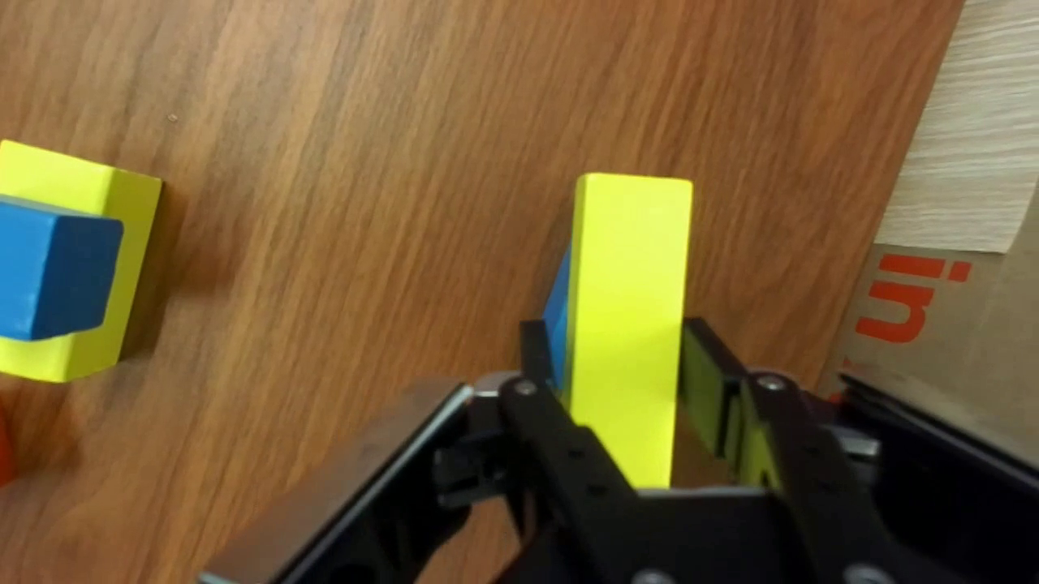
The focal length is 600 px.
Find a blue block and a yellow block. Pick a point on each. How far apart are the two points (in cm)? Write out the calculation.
Blue block: pixel (59, 242), depth: about 13.1 cm
Yellow block: pixel (633, 209), depth: about 15.5 cm
Difference in the image plane: about 13.1 cm
Depth difference = 15.5 - 13.1 = 2.4 cm
Straight-line distance = sqrt(difference in the image plane^2 + depth difference^2) = sqrt(13.1^2 + 2.4^2) = 13.3 cm
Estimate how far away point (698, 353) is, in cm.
15.2
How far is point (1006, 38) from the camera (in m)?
0.201
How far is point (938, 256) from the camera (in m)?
0.200
